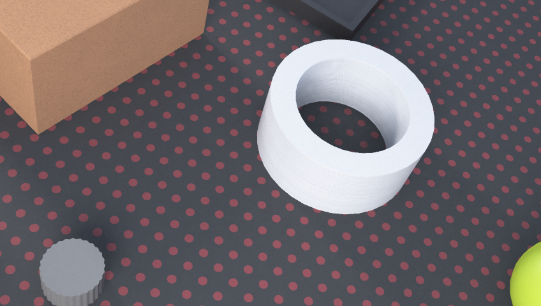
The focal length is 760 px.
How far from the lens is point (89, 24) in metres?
0.443

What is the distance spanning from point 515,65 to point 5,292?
1.356 feet

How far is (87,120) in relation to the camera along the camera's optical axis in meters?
0.495

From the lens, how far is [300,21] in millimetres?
582

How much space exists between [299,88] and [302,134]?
2.15 inches

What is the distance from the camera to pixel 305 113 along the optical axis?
53.3cm

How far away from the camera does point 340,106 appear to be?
54.3 cm

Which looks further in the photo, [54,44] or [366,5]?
[366,5]

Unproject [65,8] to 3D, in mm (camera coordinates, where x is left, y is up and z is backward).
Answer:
(121, 85, -447)

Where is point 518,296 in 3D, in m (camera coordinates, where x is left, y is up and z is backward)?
(-0.147, -0.085, -0.449)

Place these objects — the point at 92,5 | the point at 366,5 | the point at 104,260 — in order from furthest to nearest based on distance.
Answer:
1. the point at 366,5
2. the point at 92,5
3. the point at 104,260

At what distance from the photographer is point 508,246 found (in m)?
0.504

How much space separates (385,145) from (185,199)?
14.8 centimetres

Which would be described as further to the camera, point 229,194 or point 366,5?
point 366,5

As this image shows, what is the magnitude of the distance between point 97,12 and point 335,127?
0.596ft

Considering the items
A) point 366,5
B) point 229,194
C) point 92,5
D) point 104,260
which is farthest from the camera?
point 366,5

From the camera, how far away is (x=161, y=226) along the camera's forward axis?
0.463 meters

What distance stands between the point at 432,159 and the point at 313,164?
11.6 centimetres

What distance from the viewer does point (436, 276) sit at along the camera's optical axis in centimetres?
48.0

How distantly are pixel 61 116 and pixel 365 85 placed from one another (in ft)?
0.671

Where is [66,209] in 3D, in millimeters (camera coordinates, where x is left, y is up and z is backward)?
(123, -34, -457)

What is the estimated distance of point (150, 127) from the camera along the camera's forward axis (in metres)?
0.502
